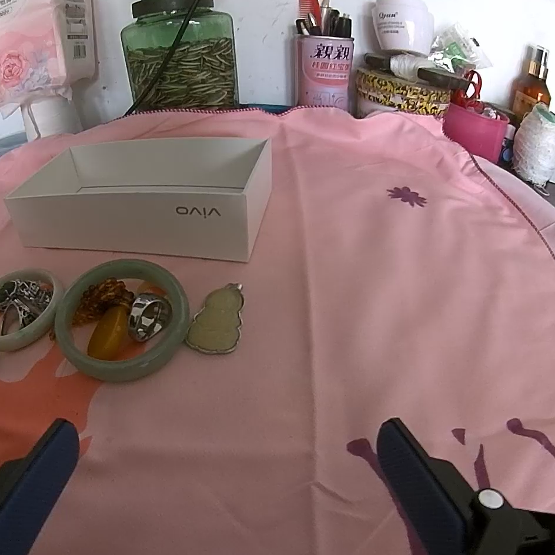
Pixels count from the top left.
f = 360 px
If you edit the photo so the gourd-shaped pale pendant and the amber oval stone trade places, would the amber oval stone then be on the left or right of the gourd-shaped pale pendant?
Right

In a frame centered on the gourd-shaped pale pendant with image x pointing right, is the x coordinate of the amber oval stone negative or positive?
Negative

